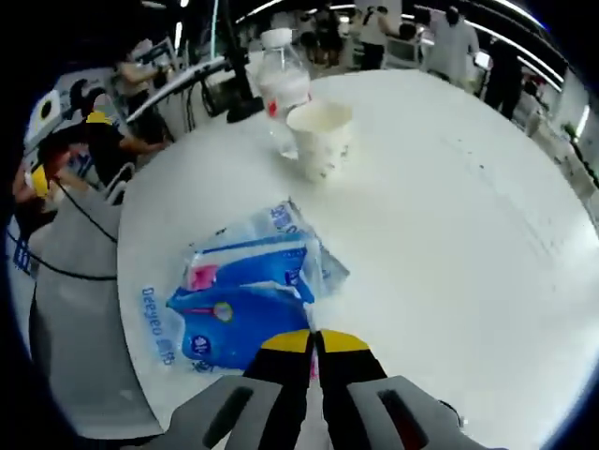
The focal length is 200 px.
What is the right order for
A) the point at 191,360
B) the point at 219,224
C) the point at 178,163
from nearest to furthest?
the point at 191,360 → the point at 219,224 → the point at 178,163

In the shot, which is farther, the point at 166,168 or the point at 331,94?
the point at 331,94

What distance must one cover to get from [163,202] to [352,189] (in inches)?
11.50

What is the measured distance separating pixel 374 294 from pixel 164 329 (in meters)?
0.211

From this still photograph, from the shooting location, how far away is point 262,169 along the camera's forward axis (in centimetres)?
25.8

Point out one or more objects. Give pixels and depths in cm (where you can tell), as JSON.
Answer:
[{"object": "bottle", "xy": [284, 86], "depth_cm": 16.9}, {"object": "clear plastic pack", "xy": [245, 298]}, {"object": "cup", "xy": [321, 139], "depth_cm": 16.3}]

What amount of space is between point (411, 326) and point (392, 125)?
31.8cm

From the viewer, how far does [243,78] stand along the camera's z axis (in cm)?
44.9

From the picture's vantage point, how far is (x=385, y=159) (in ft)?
0.801

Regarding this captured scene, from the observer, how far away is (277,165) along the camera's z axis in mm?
258

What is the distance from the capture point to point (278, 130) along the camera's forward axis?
0.228 metres

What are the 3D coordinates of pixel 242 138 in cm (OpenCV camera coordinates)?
(-12.0, -17.3, 31.3)

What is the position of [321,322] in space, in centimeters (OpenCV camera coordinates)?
(1.0, 7.4, 15.4)

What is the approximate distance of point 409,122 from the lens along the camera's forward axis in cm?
29.7

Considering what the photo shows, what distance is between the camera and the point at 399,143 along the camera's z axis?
26.2 cm

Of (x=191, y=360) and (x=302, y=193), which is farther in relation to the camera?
(x=302, y=193)

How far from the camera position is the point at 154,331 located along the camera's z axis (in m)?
0.140

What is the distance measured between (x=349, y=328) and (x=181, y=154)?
43.4 cm
